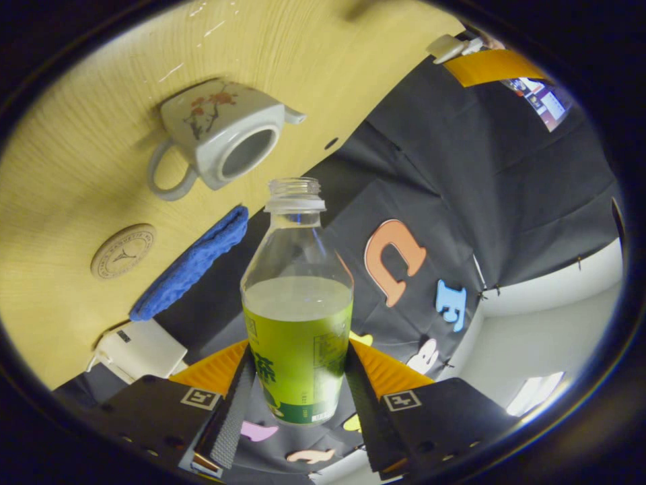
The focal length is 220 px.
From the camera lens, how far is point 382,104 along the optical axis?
0.582m

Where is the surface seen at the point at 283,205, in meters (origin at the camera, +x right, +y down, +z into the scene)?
(-0.019, -0.021, 0.102)

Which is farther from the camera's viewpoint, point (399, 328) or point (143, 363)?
point (399, 328)

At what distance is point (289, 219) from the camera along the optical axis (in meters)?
0.104

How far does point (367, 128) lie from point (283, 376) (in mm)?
897

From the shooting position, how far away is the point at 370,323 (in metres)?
0.758

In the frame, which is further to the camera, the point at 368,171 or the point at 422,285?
the point at 422,285

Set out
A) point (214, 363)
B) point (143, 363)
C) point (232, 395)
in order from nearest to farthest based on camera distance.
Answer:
point (232, 395) → point (214, 363) → point (143, 363)

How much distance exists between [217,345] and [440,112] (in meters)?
1.200

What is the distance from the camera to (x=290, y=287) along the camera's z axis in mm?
95

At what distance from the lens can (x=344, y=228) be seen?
0.752 meters

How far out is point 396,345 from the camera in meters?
0.805

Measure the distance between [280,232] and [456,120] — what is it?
0.951m

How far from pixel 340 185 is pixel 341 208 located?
3.92 inches

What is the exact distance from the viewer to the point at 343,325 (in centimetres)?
10.2

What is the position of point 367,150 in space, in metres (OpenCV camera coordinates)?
(0.185, -0.415, 0.780)

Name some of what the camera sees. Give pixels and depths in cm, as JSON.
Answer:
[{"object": "white box", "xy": [140, 349], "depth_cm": 26.1}]

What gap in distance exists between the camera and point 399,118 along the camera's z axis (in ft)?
1.970
